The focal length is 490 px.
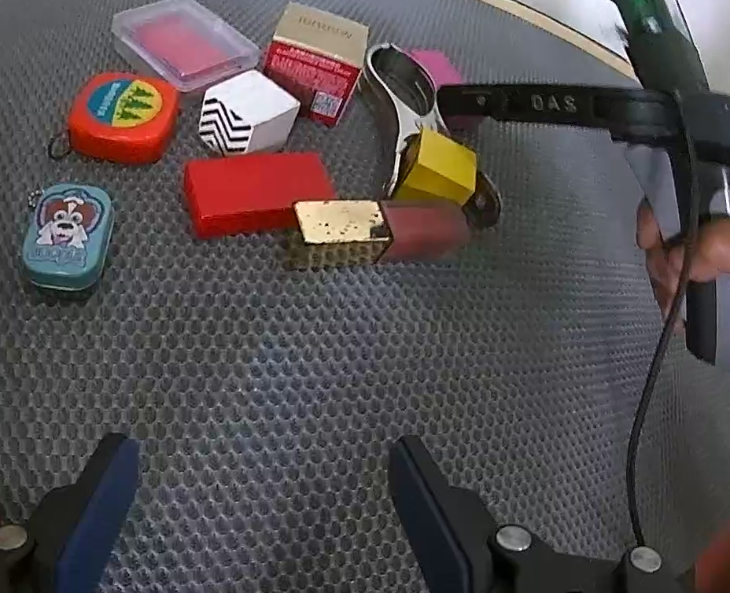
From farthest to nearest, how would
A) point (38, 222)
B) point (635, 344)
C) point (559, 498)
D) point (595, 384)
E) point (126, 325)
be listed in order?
point (635, 344) → point (595, 384) → point (559, 498) → point (126, 325) → point (38, 222)

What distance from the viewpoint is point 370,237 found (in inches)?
7.69

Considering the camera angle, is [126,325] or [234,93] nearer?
[126,325]

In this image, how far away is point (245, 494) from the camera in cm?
15.1

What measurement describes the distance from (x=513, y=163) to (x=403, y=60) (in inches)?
3.80

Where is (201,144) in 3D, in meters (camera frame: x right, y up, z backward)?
(-0.074, 0.072, -0.209)

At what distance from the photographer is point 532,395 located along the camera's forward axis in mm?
225

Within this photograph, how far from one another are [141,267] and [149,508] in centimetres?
9.0

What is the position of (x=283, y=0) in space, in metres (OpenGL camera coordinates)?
(-0.047, 0.210, -0.295)

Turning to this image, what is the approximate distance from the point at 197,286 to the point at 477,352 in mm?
127

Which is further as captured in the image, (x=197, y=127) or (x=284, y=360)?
(x=197, y=127)

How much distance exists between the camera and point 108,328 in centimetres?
15.5

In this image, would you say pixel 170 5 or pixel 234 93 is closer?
pixel 234 93

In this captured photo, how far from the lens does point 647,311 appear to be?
308 mm

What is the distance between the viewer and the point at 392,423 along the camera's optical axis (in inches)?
7.35

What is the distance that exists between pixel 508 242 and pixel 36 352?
0.237m

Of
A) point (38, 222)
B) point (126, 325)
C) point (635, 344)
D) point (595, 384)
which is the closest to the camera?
point (38, 222)

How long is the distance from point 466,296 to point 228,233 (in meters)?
0.115

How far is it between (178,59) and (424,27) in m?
0.231

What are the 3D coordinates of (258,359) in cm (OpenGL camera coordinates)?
(-3.9, -2.4, -17.7)

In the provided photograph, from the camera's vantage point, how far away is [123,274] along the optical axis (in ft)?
0.544

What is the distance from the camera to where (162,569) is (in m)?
0.129

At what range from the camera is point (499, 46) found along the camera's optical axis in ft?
1.300
